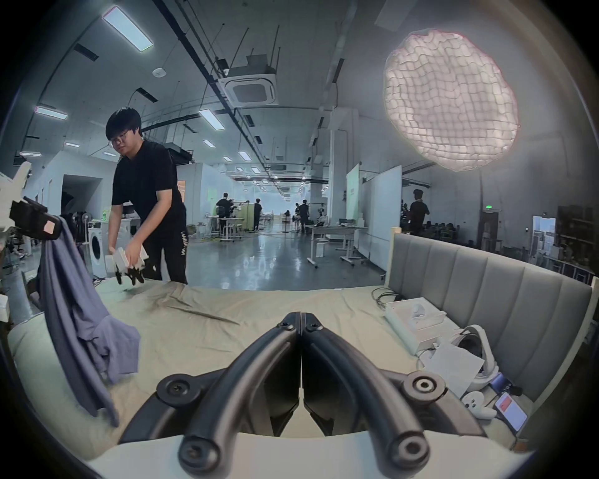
Input: What depth does the camera see the surface at column 206, row 164 at?
A) 5.7 ft B) 21.4 ft C) 11.0 ft
Output: B
Input: Need to know how much deeper the surface at column 371, row 258 is than the surface at column 362, row 283.
A) 12.8 ft B) 6.9 ft C) 23.9 ft D) 3.7 ft
Output: D
Input: how far past the surface at column 273, row 258 is the surface at column 164, row 130, depth-wise
A) 3.7 ft B) 5.6 ft
Output: A
Input: From where the camera is, is the surface at column 224, row 269 the more distant one compared to the surface at column 237, row 142?
A) No B) Yes
Output: A
